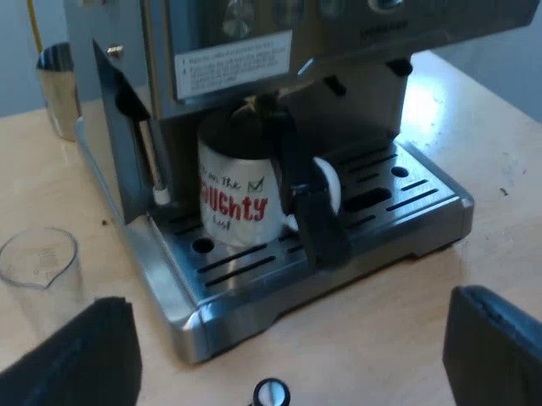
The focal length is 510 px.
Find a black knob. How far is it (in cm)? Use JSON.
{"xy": [272, 392], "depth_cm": 33.6}
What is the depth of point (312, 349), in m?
0.44
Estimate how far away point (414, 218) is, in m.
0.48
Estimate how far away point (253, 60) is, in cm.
28.0
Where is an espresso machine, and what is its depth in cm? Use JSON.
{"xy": [161, 63], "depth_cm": 25.5}
